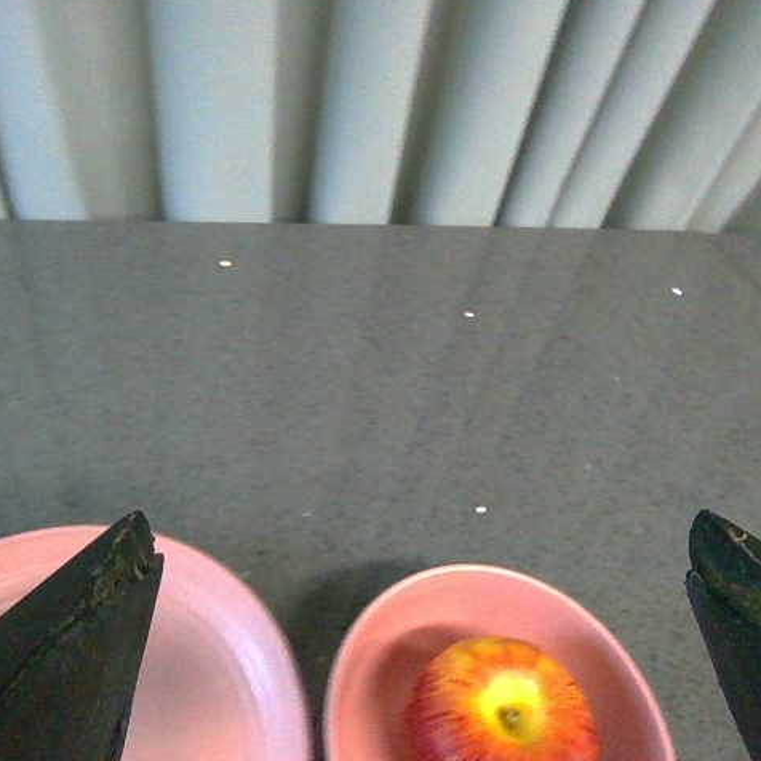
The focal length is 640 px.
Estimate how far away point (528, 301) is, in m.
0.557
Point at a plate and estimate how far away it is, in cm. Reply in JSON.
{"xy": [219, 696], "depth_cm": 27.3}
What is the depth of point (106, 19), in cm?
43.9
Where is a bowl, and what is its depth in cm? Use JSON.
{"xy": [443, 605], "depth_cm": 28.8}
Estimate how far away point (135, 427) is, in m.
0.386
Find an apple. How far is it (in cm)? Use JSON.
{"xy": [493, 701], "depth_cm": 23.9}
